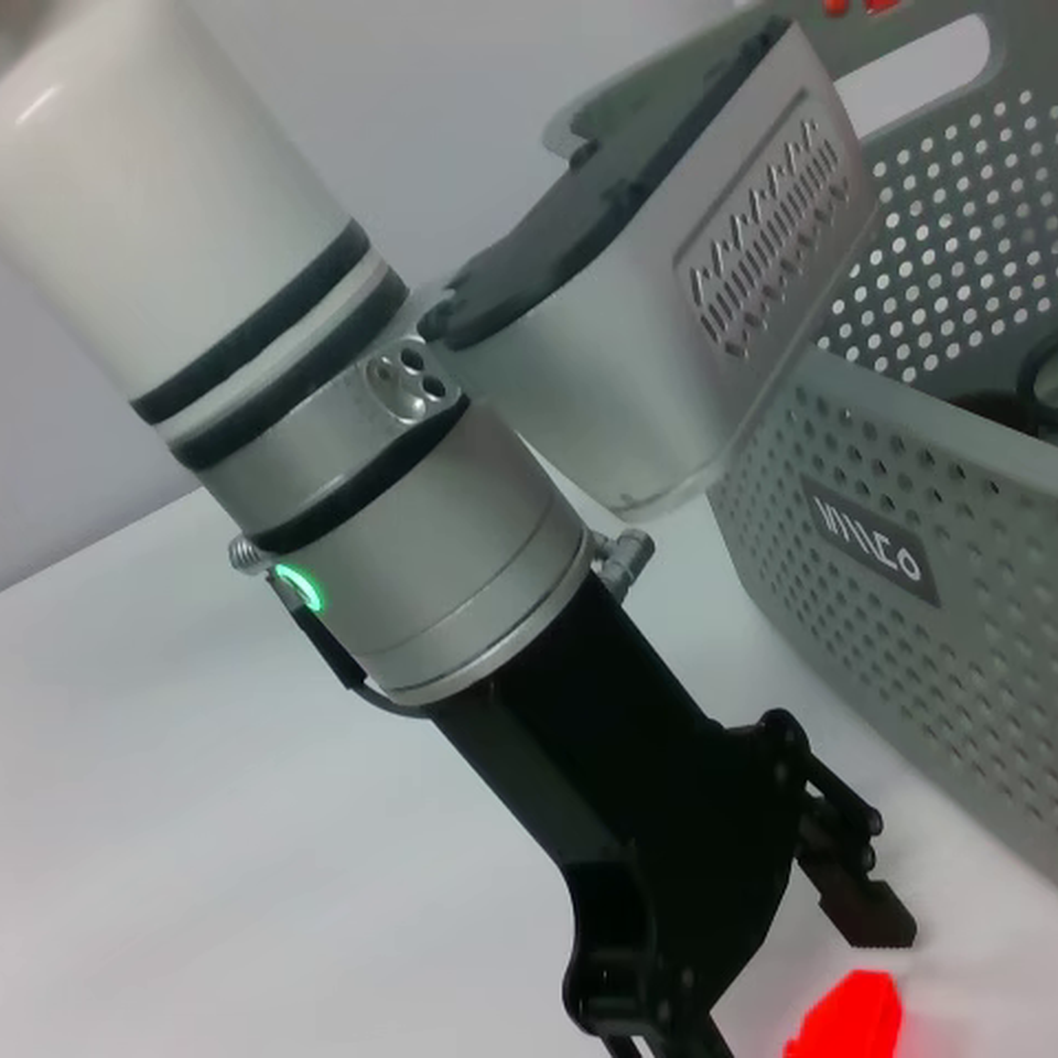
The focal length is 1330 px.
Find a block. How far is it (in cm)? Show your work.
Location: (849, 1019)
Edge pixels: (805, 1013), (902, 1013)
Size in pixels = 902 - 805 = 97 px
Real size: about 2.5 cm
Distance = focal length * real size / size in pixels = 1330 * 2.5 / 97 = 34.3 cm
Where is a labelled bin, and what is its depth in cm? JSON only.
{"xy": [988, 441], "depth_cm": 26.2}
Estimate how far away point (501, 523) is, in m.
0.262
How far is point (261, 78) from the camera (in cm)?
77.2
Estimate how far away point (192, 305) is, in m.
0.234
